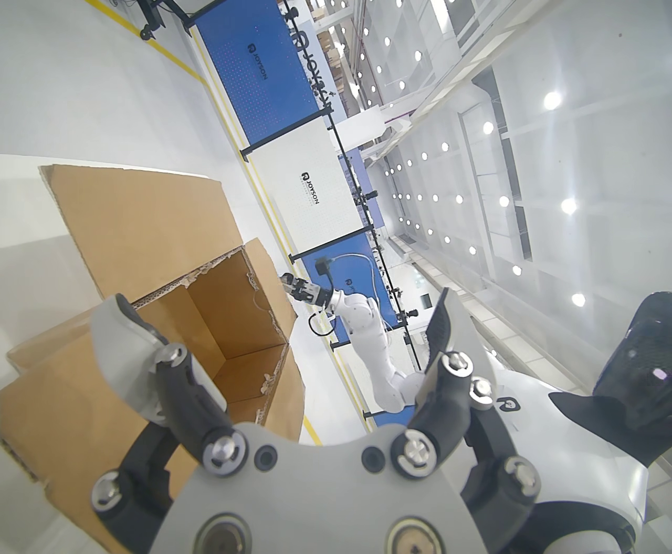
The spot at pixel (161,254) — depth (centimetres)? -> about 26.1 centimetres
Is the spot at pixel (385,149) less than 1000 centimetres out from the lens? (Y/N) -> Y
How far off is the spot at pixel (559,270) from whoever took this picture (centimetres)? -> about 443.7 centimetres
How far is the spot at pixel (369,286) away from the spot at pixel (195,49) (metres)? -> about 3.542 metres
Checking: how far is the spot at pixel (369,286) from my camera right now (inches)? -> about 132.1 inches
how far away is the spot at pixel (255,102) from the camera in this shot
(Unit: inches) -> about 110.0 inches
